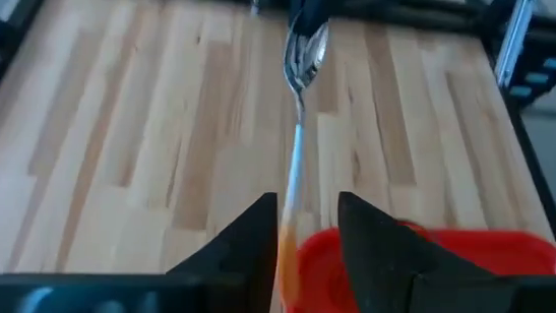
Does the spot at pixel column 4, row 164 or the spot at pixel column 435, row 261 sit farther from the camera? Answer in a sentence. The spot at pixel column 4, row 164 is farther.
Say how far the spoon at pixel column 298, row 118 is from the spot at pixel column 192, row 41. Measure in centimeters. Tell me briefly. Close to 20.2 cm.
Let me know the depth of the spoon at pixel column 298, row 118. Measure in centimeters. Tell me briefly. Maybe 45.4 cm.
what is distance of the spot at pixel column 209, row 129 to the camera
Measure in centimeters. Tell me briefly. Maybe 42.9 cm.
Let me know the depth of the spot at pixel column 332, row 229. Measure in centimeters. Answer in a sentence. It's 36.9 cm away.
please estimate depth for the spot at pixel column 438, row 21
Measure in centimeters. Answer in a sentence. That's 57.8 cm.
